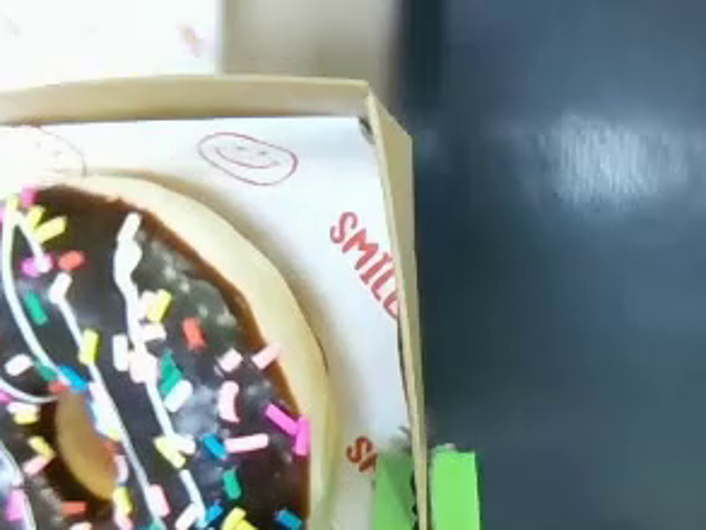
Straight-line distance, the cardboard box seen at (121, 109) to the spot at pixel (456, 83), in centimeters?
22.3
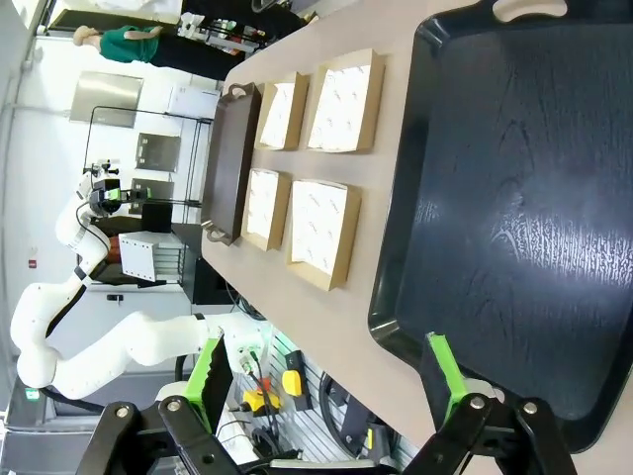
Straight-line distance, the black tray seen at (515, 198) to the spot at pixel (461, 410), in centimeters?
25.9
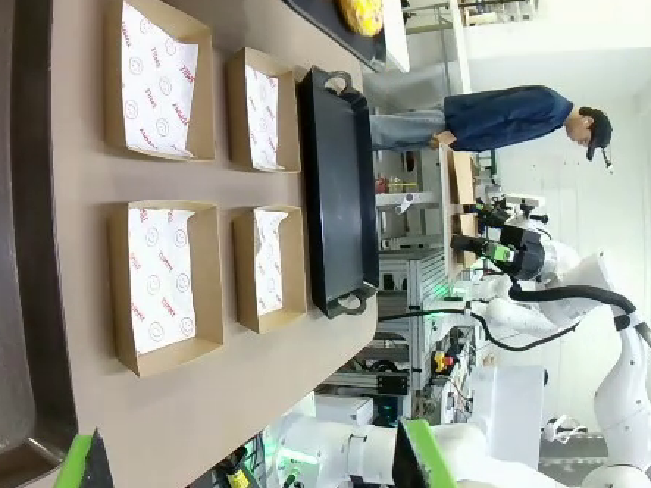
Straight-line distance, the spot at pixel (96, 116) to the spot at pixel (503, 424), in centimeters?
265.2
